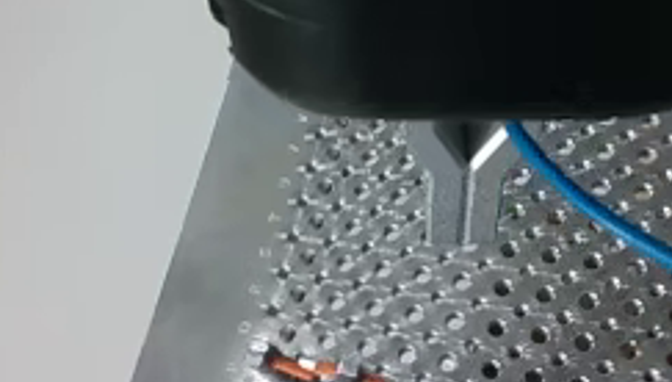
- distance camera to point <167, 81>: 20 inches.
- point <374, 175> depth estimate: 17 inches.
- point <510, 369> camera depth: 15 inches.
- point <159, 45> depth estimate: 20 inches.
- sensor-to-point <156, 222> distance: 18 inches.
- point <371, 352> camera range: 16 inches.
